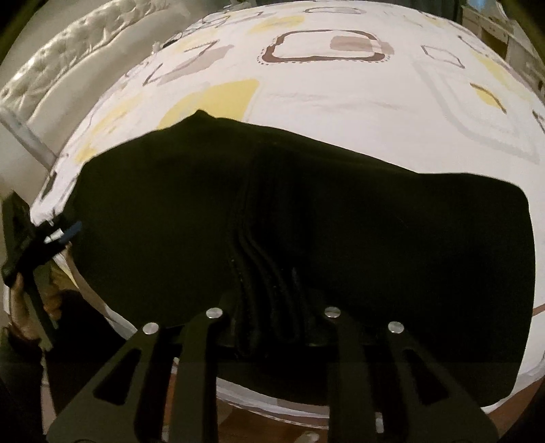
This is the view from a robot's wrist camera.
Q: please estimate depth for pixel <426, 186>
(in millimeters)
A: 131 millimetres.
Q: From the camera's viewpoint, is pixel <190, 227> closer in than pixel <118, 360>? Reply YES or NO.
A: NO.
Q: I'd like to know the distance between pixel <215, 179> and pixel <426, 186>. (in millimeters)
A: 175 millimetres.
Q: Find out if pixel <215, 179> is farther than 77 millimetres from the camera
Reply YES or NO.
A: YES.
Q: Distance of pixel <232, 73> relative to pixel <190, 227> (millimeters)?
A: 314 millimetres.
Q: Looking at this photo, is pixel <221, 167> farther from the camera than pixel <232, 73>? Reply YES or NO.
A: NO.
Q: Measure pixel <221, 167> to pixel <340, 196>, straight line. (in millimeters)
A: 102 millimetres.
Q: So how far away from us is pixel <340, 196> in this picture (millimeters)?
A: 147 millimetres.
